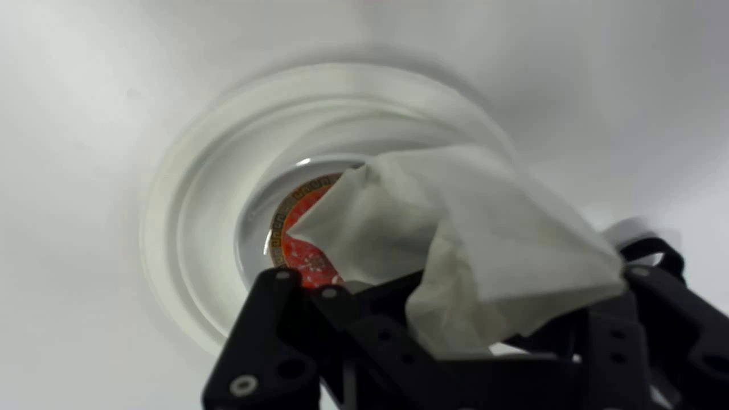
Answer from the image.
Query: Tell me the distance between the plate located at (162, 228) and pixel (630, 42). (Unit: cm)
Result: Around 18.4 cm, point to point.
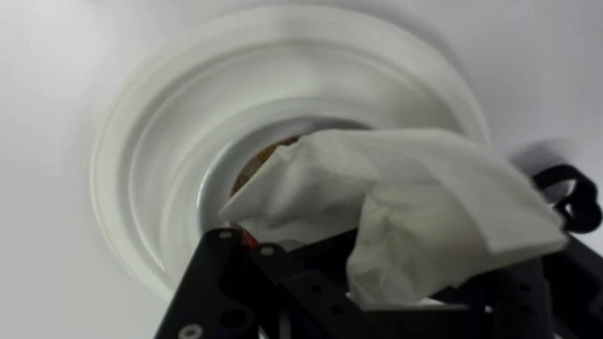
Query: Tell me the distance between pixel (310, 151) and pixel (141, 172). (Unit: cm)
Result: Around 6.5 cm, point to point.
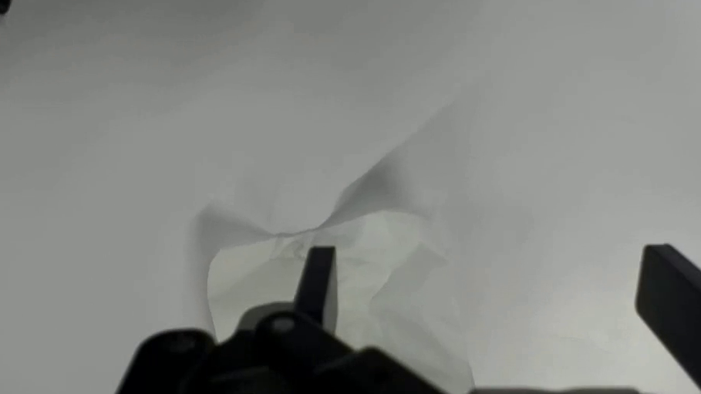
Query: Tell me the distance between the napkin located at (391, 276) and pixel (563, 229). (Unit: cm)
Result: Around 8.5 cm, point to point.
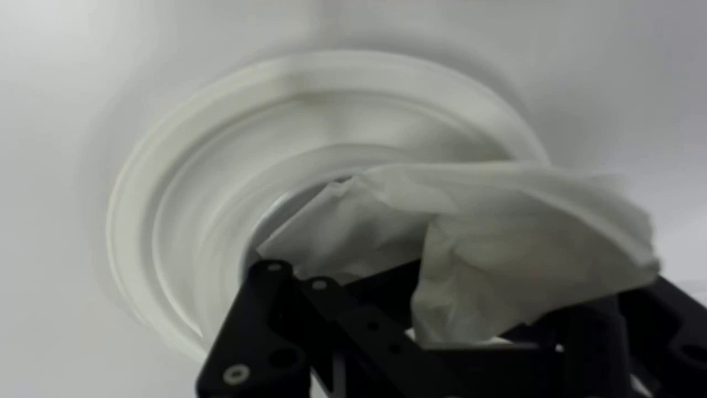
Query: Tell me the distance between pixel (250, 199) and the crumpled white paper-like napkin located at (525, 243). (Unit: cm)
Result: Around 9.2 cm, point to point.
